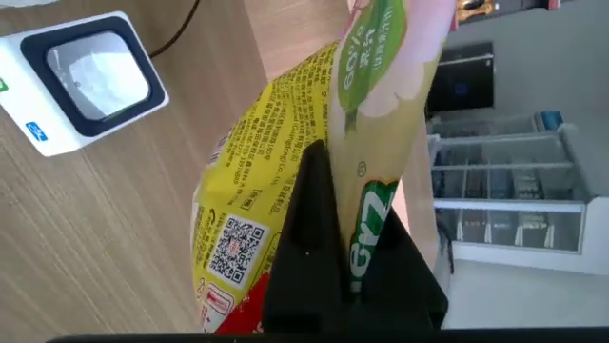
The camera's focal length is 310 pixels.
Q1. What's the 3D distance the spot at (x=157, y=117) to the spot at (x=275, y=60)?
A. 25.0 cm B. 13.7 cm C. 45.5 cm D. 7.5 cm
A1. A

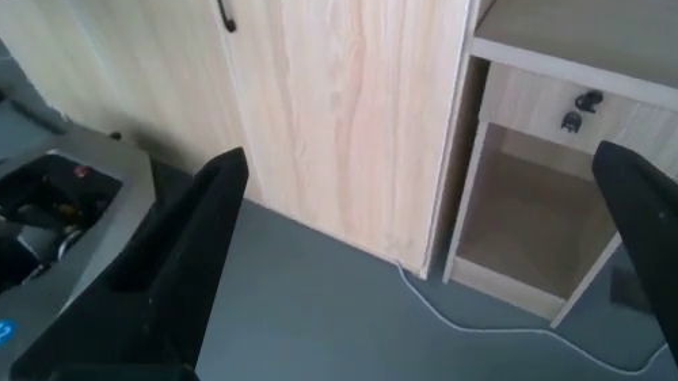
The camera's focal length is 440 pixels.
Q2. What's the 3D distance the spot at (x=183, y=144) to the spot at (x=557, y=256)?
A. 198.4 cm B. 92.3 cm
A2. B

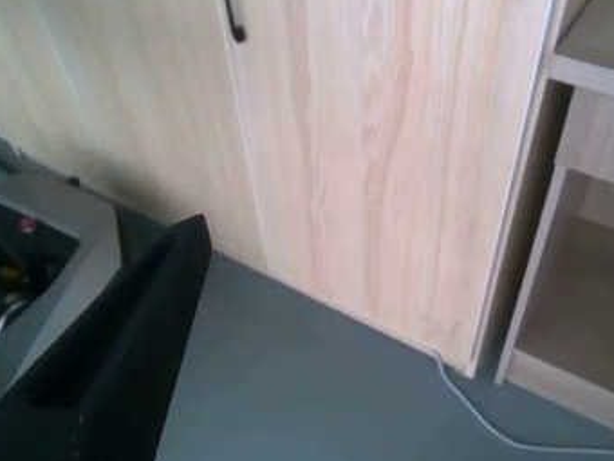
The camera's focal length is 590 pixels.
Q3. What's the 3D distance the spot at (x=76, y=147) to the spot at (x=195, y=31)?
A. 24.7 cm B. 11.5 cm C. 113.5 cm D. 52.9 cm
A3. D

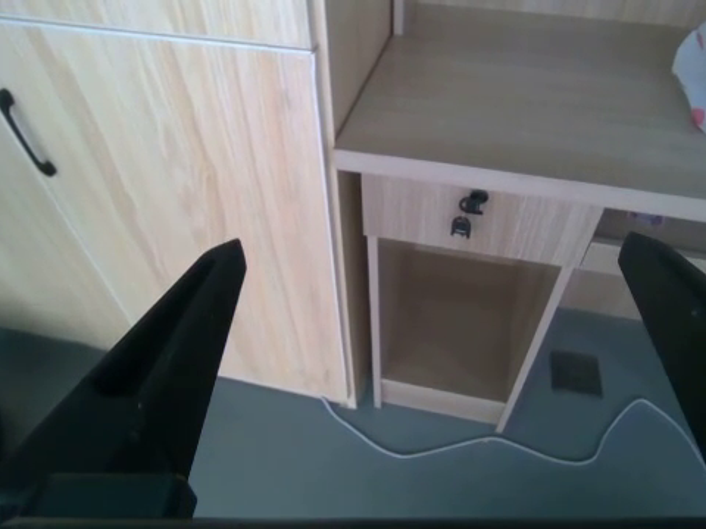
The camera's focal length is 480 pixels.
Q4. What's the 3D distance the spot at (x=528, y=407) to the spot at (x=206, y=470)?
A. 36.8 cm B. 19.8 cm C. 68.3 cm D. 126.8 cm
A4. C

